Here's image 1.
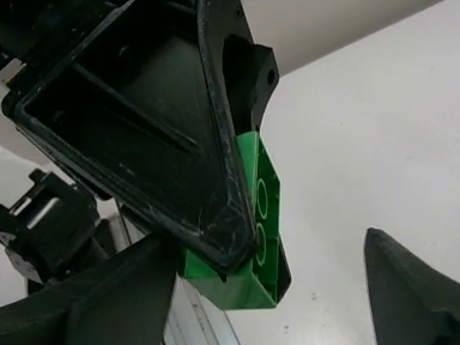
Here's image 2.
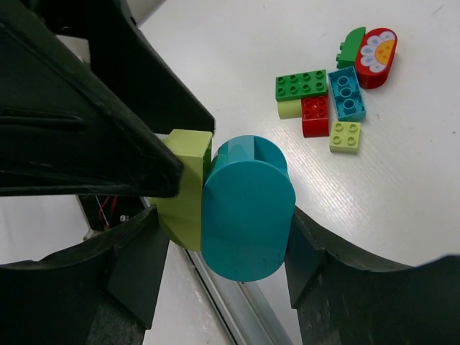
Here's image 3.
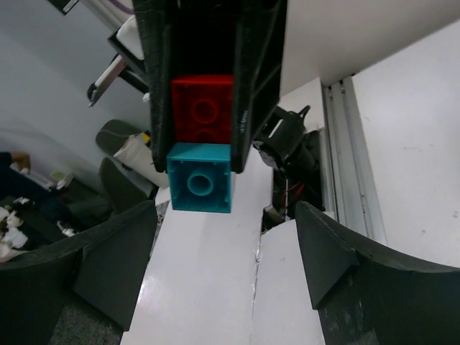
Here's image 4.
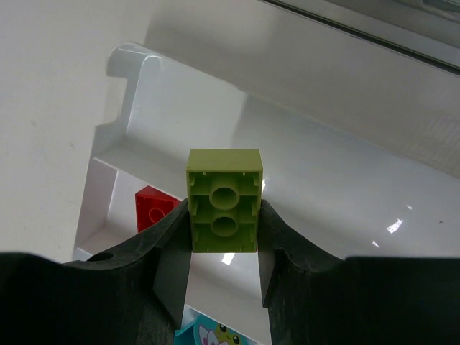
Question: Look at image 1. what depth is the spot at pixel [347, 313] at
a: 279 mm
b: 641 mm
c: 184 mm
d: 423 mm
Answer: d

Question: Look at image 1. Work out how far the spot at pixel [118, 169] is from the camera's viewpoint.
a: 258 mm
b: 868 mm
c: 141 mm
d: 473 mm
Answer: c

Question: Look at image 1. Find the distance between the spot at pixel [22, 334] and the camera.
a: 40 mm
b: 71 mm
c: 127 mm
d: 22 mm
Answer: b

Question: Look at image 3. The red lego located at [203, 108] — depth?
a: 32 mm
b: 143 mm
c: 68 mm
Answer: b

